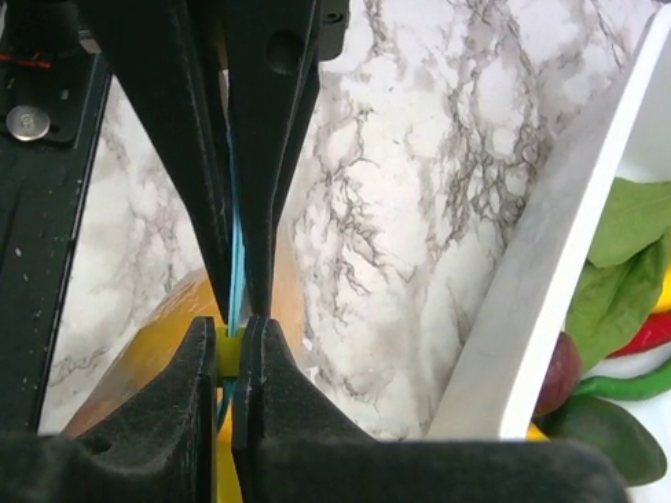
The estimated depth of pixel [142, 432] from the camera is 7.6 cm.
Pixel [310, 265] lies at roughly 45.3 cm from the camera.
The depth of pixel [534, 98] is 60.5 cm.
